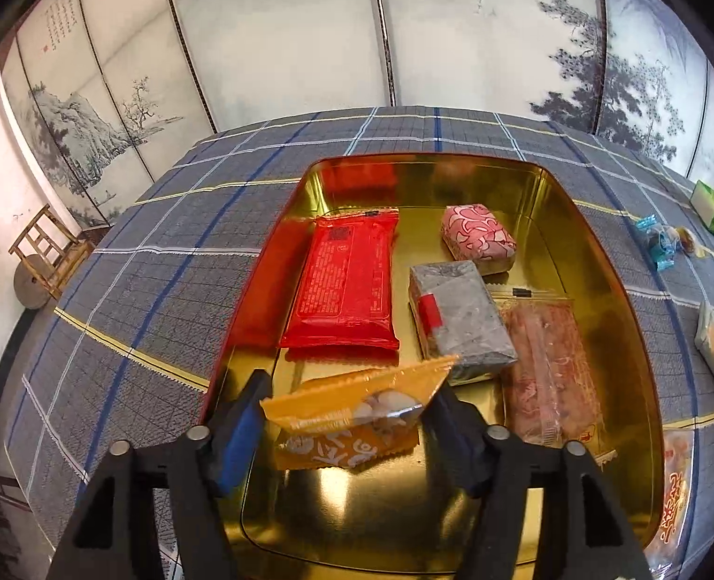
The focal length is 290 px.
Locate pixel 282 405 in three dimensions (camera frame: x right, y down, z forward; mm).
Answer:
(-25, 39, 89)

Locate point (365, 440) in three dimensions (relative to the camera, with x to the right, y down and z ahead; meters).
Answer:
(0.003, 0.053, 0.092)

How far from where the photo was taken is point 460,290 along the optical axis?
133mm

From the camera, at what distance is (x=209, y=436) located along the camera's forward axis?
66 millimetres

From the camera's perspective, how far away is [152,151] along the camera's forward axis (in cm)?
78.9

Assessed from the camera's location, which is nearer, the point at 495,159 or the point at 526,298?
the point at 526,298

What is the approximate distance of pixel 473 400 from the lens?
0.413ft

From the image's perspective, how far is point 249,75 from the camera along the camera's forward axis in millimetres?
532

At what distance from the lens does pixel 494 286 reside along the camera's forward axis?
165 millimetres

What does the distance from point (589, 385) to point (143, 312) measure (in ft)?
0.988

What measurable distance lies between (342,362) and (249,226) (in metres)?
0.160

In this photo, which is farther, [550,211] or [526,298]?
[550,211]

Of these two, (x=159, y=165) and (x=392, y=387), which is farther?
(x=159, y=165)

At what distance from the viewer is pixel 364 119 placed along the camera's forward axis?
1.304 ft

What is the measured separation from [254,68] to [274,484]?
2.551ft

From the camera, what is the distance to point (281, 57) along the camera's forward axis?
492 mm

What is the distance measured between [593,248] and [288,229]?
0.580 ft

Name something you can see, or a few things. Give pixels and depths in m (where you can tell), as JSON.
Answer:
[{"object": "pink patterned wrapped cake", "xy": [479, 236], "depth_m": 0.159}, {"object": "flat red foil packet", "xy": [348, 283], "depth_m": 0.163}, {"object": "clear-wrapped pinkish bar", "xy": [552, 362]}, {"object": "shiny gold metal tin", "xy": [599, 283]}, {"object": "crinkly orange foil snack packet", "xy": [350, 412], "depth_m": 0.089}]
